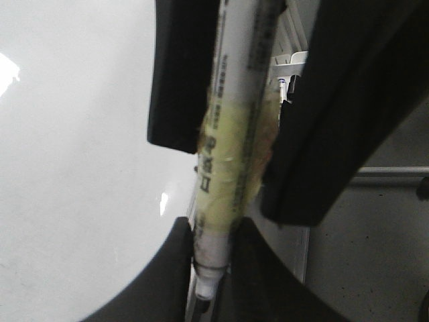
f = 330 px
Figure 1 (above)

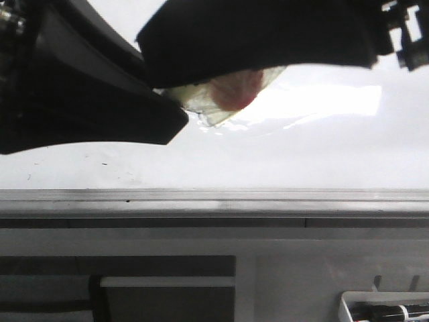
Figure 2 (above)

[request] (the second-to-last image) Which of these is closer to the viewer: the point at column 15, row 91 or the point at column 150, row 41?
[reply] the point at column 15, row 91
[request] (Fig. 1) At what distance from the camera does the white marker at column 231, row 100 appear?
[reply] 77 mm
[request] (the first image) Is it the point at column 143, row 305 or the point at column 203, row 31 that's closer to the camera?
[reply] the point at column 143, row 305
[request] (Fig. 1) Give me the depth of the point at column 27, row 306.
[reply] 183 mm
